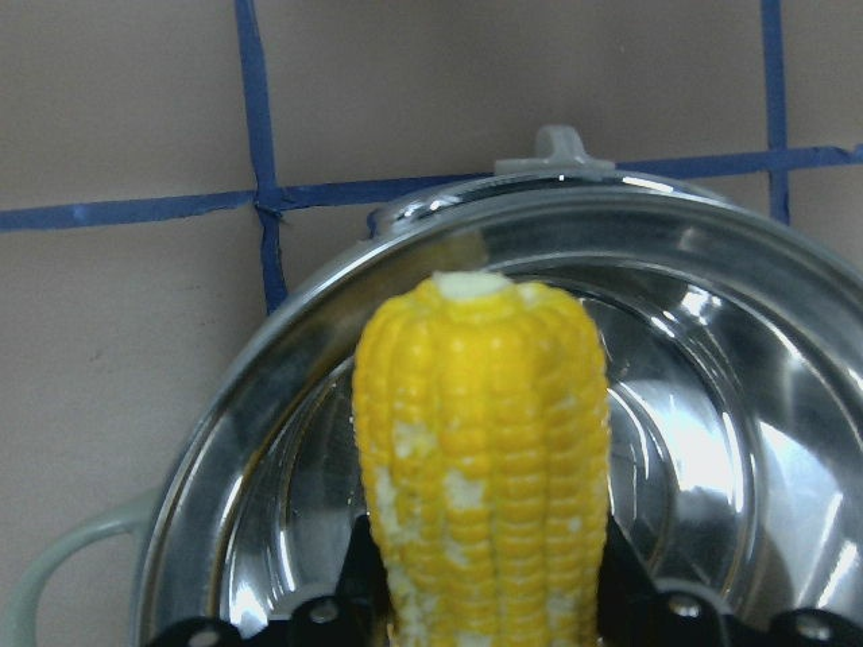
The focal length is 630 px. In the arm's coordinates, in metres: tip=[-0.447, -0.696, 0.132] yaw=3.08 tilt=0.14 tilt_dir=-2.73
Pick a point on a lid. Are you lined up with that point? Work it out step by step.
Lid: pixel (699, 485)
Going straight down, the gripper lands at: (483, 550)
Offset right in the image ≈ 0.109 m
Offset up in the image ≈ -0.016 m, after correcting for the viewing angle (in raw pixels, the point is above the landing spot)
Image right, in the arm's axes = (cos(yaw), sin(yaw)) = (cos(3.08), sin(3.08)) = (-0.998, 0.062)
Image up, in the arm's axes = (-sin(yaw), cos(yaw)) = (-0.062, -0.998)
Move = offset right × image right + offset up × image up = 0.109 × (-0.998, 0.062) + (-0.016) × (-0.062, -0.998) = (-0.108, 0.023) m
New position = tip + move = (-0.447, -0.696) + (-0.108, 0.023) = (-0.555, -0.673) m
Distance to move = √((-0.108)² + 0.023²) = 0.110 m
Lined up (within 0.02 m)? 0.110 ≥ 0.02, so no
